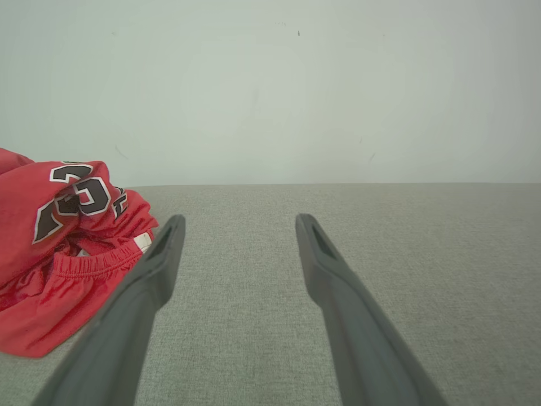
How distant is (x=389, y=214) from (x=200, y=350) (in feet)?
0.971

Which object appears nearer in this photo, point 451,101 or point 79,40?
point 79,40

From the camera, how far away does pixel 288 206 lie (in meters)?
0.393

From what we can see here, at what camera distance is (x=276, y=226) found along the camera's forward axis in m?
0.342

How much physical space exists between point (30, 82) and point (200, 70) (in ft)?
1.221

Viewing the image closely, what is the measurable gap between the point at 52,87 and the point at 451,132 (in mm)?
877

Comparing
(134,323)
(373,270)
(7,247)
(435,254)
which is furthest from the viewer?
(435,254)

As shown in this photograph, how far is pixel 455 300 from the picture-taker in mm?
252

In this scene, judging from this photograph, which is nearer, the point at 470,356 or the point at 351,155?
the point at 470,356

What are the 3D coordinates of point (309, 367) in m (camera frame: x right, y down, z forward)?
(0.029, 0.120, 0.195)

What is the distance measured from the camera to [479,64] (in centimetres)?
58.9

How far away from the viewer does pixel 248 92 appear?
1.877 ft

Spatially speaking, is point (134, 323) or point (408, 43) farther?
point (408, 43)

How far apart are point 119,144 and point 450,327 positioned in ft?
2.144

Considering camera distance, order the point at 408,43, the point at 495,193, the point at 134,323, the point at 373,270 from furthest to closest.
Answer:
the point at 408,43, the point at 495,193, the point at 373,270, the point at 134,323

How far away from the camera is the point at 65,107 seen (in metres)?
0.542

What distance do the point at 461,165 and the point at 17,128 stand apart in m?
1.035

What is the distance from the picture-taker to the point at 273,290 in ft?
0.822

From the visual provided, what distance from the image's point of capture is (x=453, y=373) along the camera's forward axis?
0.198 m

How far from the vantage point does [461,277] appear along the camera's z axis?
27.7cm

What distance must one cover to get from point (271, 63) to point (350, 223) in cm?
37.8

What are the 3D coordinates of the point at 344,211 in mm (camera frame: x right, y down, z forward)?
(98, 12, 383)

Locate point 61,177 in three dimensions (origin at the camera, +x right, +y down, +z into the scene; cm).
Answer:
(-18.4, -2.3, 21.7)
